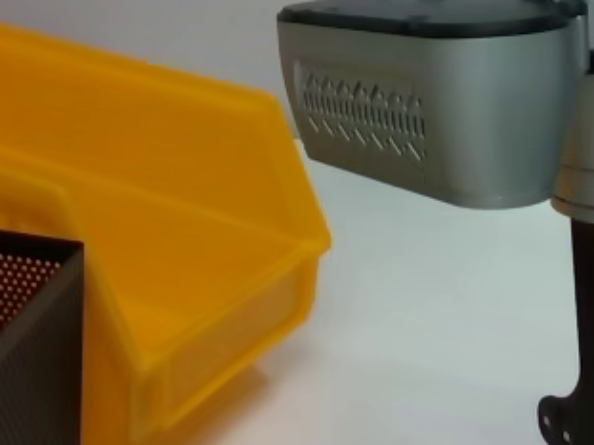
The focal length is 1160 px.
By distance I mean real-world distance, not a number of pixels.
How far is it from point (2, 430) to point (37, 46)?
0.846 feet

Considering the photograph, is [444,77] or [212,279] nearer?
[444,77]

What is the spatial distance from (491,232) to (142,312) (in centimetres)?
23.0

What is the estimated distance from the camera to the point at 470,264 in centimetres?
64.2

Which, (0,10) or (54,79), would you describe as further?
(0,10)

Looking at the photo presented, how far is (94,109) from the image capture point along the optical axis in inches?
21.47

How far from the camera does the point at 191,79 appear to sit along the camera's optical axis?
1.711 feet

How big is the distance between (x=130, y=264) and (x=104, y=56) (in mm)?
98

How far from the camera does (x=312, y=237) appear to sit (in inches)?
20.07

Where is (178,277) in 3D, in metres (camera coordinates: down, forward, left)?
(0.025, 0.545, 0.055)

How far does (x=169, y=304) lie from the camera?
55.1 cm

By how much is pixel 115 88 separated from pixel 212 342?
0.146 m

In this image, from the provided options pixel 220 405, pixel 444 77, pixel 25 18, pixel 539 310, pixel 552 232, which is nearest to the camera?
pixel 444 77

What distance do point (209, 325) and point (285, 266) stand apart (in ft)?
0.181

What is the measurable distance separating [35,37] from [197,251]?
0.421 ft

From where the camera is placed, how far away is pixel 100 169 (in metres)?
0.553

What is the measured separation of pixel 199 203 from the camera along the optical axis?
53.1 cm

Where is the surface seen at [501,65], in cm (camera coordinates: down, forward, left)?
(-3.4, 24.6, -4.4)

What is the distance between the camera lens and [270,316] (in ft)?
1.607

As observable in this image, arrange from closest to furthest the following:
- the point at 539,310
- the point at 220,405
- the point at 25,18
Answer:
the point at 220,405
the point at 539,310
the point at 25,18

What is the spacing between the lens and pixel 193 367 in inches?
17.43

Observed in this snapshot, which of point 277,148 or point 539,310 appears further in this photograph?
point 539,310

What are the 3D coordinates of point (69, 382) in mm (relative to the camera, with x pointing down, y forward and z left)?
(52, 391, 74)
